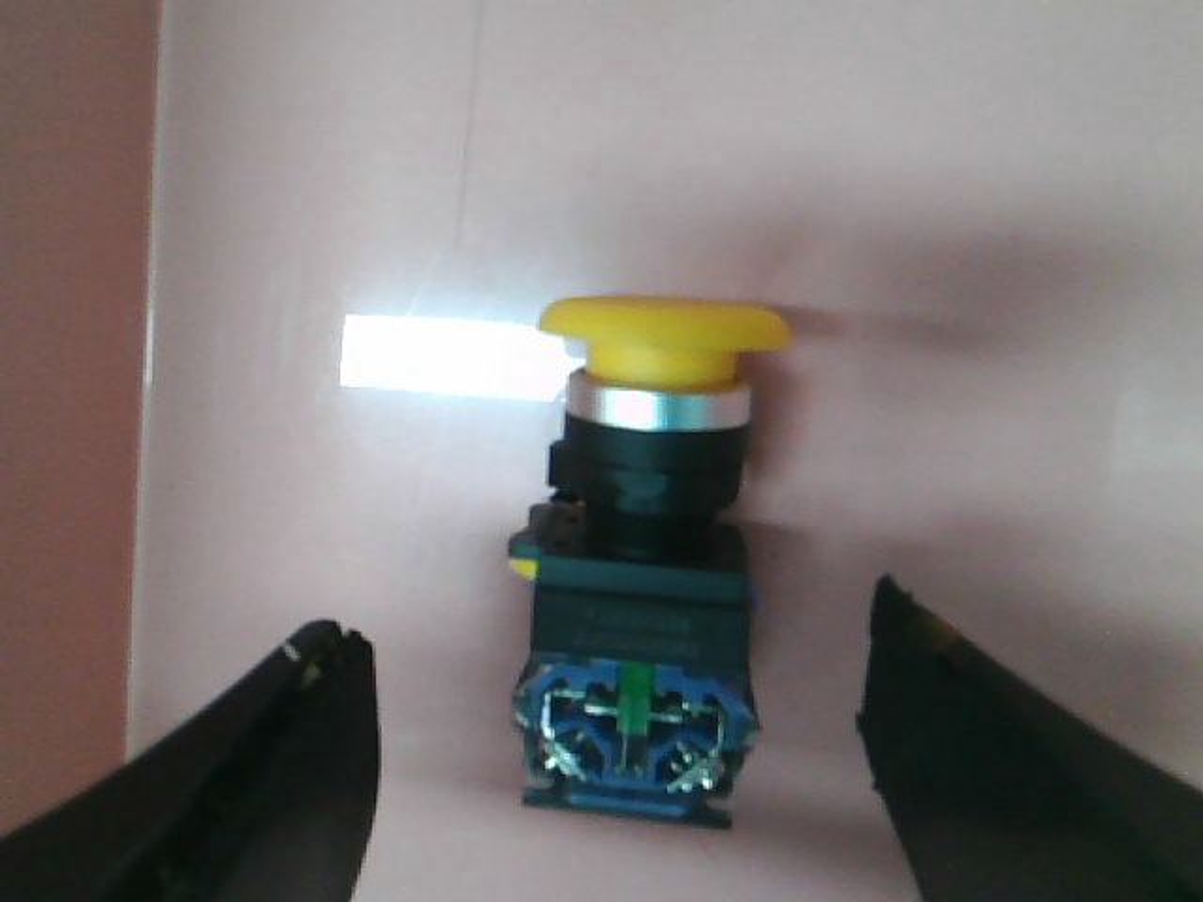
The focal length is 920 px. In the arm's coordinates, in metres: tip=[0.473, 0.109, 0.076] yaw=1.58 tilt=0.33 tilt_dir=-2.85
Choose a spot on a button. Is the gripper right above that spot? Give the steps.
Button: at (643, 564)
Where the gripper would land: (630, 641)
Gap right in the image ≈ 0.002 m
Gap up in the image ≈ 0.011 m
Image right, in the arm's axes = (cos(yaw), sin(yaw)) = (cos(1.58), sin(1.58)) = (-0.009, 1.000)
Image up, in the arm's axes = (-sin(yaw), cos(yaw)) = (-1.000, -0.009)
Move = gap right · image right + gap up · image up = 0.002 · (-0.009, 1.000) + 0.011 · (-1.000, -0.009) = (-0.011, 0.002) m
Goal = tip + move = (0.473, 0.109) + (-0.011, 0.002) = (0.462, 0.111) m
Distance to move = √((-0.011)² + 0.002²) = 0.011 m
Lined up (within 0.02 m)? 0.011 < 0.02, so yes
